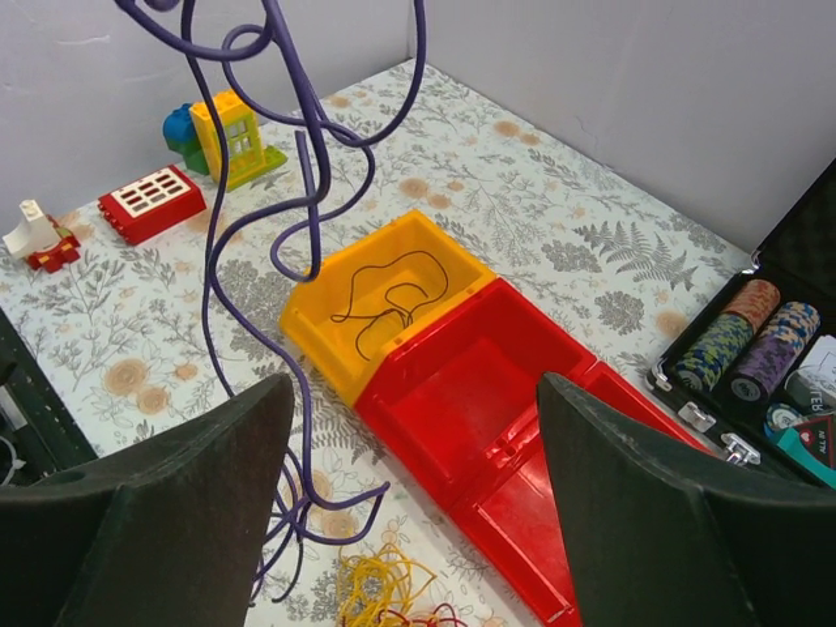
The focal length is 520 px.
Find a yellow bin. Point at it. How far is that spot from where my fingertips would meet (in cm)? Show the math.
Where the fingertips would meet: at (413, 385), depth ~ 14.9 cm
Yellow bin: at (384, 288), depth ~ 56.2 cm
Forward = object depth - fingertip depth = 56.2 - 14.9 = 41.3 cm
Right of the fingertips ~ -3.5 cm
Down from the fingertips ~ -5.3 cm
Total distance = sqrt(forward**2 + right**2 + down**2) = sqrt(41.3**2 + (-3.5)**2 + (-5.3)**2) = 41.8 cm
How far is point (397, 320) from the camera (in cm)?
54.2
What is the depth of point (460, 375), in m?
0.514
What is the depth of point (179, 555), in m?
0.081
